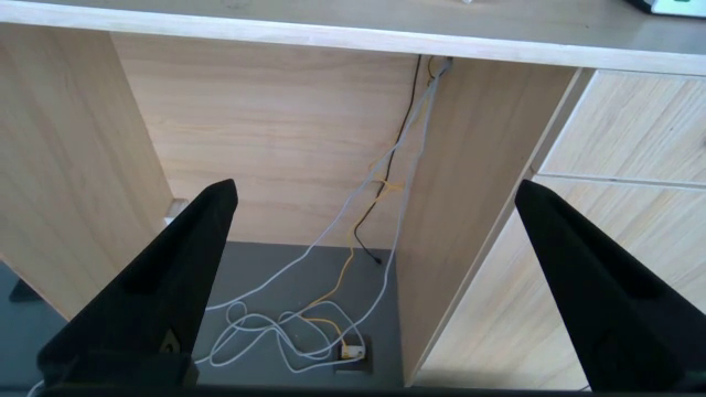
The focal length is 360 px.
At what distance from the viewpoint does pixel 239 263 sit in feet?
4.217

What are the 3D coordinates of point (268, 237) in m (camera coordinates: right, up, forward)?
(-0.308, -0.106, 1.327)

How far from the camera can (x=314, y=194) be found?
1.166 meters

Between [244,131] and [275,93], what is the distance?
6.00 inches

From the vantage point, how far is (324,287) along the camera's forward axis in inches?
48.83

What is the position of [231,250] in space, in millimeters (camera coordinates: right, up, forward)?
(-438, -151, 1320)

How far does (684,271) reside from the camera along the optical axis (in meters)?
0.564

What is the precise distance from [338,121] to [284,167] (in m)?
0.225

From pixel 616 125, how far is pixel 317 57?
646 millimetres

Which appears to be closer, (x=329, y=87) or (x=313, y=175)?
(x=329, y=87)

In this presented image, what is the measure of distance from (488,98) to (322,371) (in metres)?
0.864

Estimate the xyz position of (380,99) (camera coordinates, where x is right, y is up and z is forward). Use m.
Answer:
(0.059, 0.264, 0.922)

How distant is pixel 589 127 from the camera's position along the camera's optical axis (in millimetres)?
382

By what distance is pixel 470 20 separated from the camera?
348 millimetres

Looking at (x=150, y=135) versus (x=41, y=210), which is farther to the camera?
(x=150, y=135)

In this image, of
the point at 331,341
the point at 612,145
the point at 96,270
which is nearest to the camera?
the point at 612,145

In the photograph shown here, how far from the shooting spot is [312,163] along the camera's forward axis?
1078mm

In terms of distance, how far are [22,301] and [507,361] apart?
135.1cm

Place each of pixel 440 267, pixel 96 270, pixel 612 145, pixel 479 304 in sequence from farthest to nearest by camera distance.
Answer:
1. pixel 96 270
2. pixel 440 267
3. pixel 479 304
4. pixel 612 145

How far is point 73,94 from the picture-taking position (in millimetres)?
751

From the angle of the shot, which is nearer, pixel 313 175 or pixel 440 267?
pixel 440 267

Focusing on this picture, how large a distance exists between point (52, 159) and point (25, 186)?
7.2 cm

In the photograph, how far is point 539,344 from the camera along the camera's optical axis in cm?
76.0
